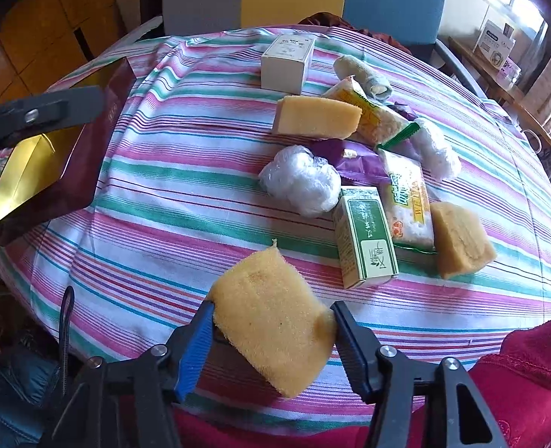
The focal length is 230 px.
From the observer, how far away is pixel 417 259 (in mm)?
172

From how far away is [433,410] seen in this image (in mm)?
45

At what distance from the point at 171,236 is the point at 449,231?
230 millimetres

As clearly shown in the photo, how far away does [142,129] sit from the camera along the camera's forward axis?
23.0 cm

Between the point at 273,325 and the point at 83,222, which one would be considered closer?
the point at 273,325

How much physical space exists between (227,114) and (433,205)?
0.23 m

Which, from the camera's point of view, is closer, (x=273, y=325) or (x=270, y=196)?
(x=273, y=325)

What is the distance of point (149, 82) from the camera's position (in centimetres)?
27.2

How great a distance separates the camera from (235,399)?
12.6 centimetres

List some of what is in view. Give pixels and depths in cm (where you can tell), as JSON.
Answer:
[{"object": "maroon box", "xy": [51, 175]}, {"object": "green box", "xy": [365, 235], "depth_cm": 14.8}, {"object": "white carton", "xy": [287, 63], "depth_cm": 22.3}, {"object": "striped tablecloth", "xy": [164, 213], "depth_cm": 18.2}, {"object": "plastic-wrapped ball", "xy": [300, 181], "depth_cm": 15.8}, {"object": "yellow sponge", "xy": [274, 326], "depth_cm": 10.2}]

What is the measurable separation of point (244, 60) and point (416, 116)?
26.1cm

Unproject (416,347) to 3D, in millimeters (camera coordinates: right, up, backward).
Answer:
(113, -95, -140)

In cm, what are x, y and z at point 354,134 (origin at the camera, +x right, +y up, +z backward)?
(8.8, 10.1, -23.4)

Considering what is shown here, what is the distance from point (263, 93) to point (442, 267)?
10.73 inches

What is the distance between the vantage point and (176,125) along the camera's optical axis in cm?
22.9

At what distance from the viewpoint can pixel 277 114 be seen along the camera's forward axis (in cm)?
17.8

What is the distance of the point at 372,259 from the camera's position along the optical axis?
0.462ft
